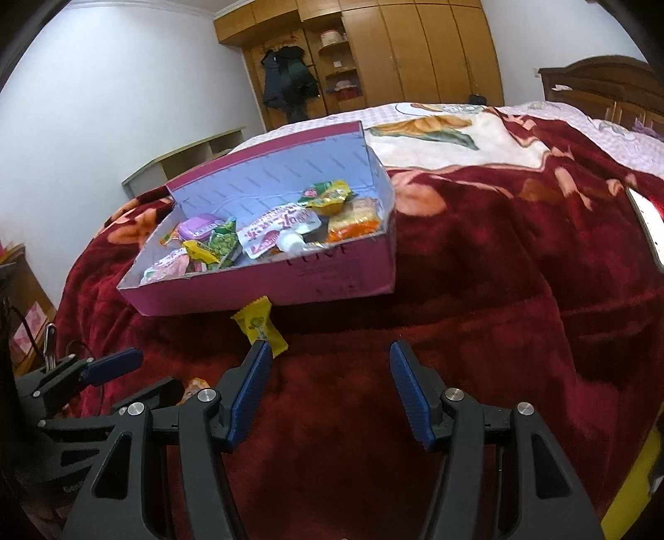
Relative to the camera, the surface at (452, 80) sits at a depth of 186cm.
Taking depth into account, the surface at (152, 291) and the surface at (452, 80) are 306cm apart.
The surface at (384, 349) appears at a camera distance of 16cm.
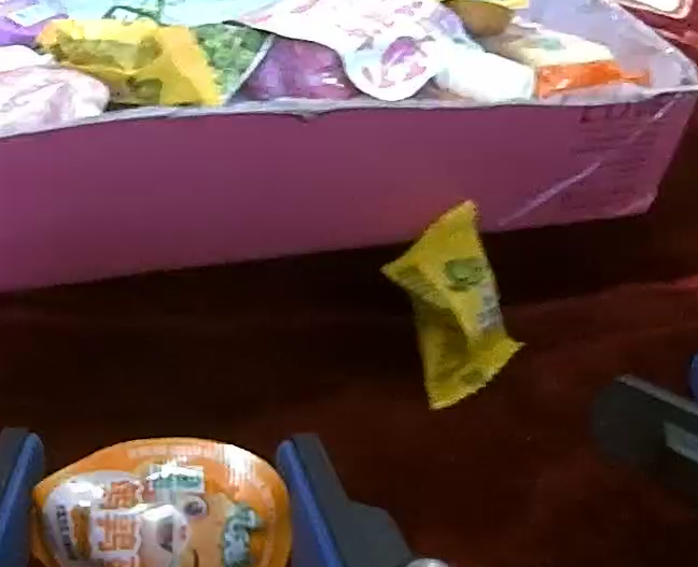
Relative to the camera, the surface at (152, 245) sits at a depth of 15cm.
Taking depth into account, the surface at (257, 146) and the surface at (634, 288) are 14cm apart.
The surface at (22, 512) appears at a camera distance of 9cm.
